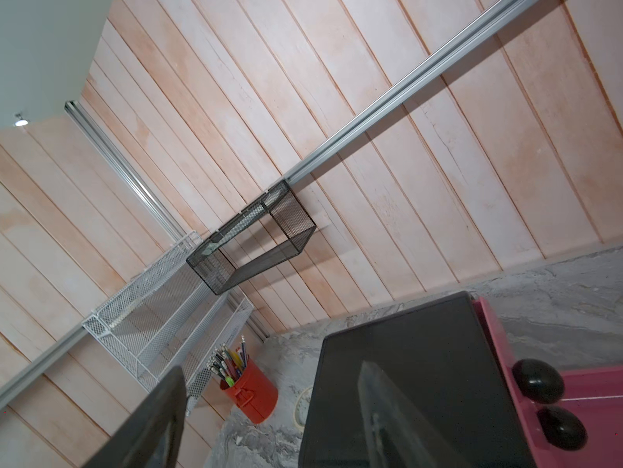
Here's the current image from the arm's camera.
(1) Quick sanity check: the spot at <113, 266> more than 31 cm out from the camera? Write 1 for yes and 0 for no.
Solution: 1
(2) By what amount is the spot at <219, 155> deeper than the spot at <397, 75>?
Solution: 18.5 cm
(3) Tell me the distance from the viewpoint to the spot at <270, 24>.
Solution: 50.6 cm
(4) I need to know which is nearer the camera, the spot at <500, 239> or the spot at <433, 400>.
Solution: the spot at <433, 400>
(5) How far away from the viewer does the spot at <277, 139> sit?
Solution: 60.7 cm
